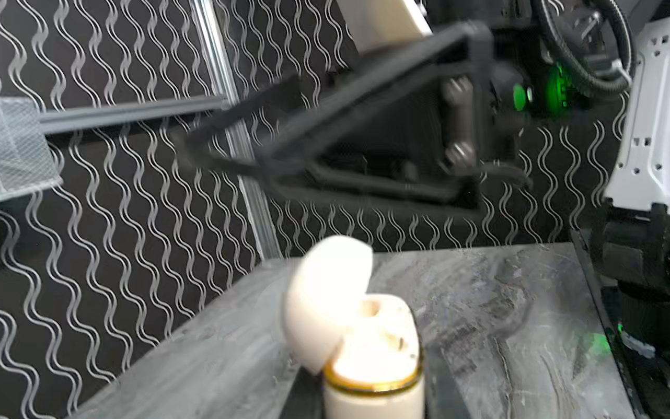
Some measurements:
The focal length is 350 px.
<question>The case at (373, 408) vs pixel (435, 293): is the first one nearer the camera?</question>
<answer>Yes</answer>
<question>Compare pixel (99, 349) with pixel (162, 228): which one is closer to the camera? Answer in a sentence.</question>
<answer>That's pixel (99, 349).</answer>
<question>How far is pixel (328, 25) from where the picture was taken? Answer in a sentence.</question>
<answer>The camera is 72 cm from pixel (328, 25).</answer>
